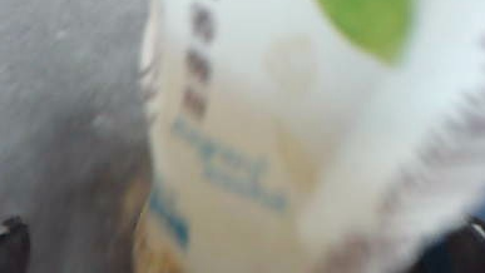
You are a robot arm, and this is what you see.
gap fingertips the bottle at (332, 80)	7 centimetres
